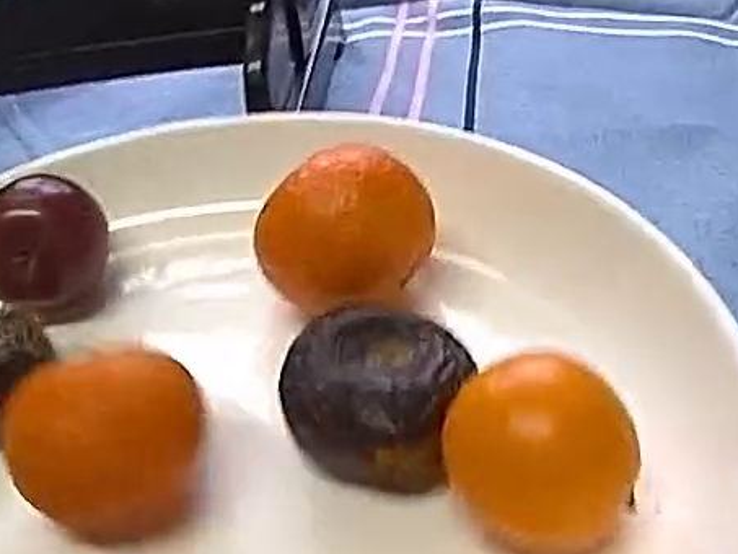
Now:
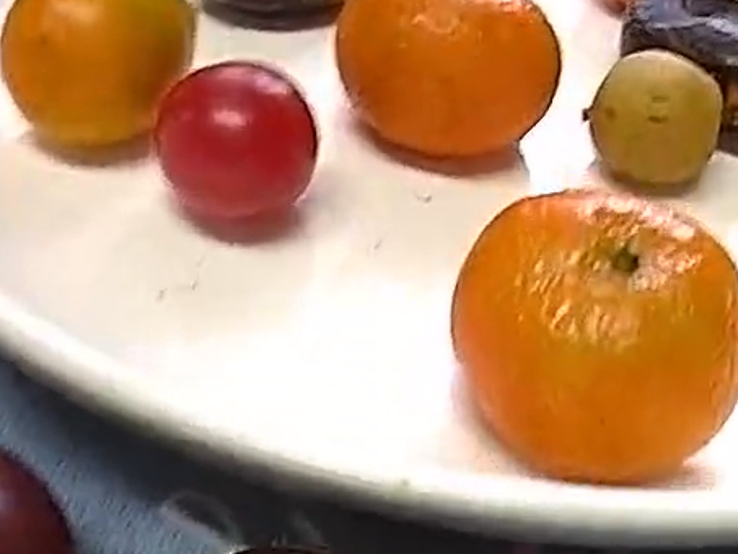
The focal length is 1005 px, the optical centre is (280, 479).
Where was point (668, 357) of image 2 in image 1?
out of view
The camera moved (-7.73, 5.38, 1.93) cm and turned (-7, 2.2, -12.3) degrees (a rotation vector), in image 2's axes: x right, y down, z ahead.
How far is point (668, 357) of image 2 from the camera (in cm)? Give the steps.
In image 1: out of view, so can't triangulate
Depth by eye ≈ 12.2 cm
